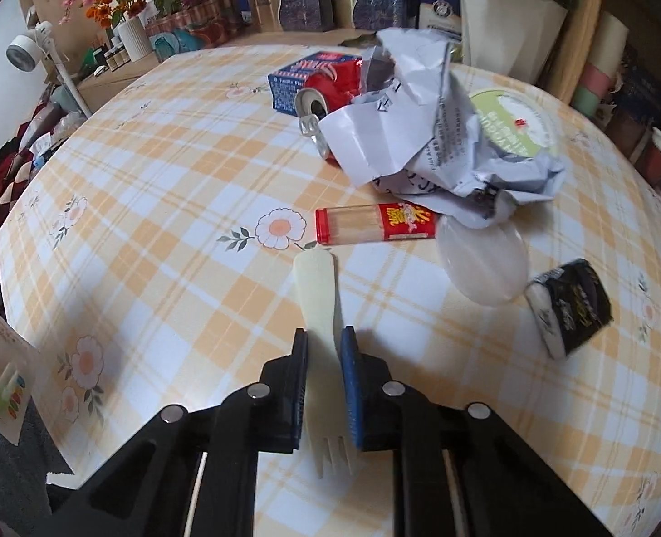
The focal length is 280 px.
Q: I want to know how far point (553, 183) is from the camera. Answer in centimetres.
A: 11.3 centimetres.
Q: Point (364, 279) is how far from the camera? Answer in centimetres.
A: 14.9 centimetres.
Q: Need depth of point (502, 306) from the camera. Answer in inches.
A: 5.4 inches.
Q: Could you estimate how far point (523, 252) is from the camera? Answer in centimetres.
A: 14.6 centimetres.
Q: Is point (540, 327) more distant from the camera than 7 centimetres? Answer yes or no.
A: Yes.
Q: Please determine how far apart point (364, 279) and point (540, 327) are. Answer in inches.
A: 4.3 inches.
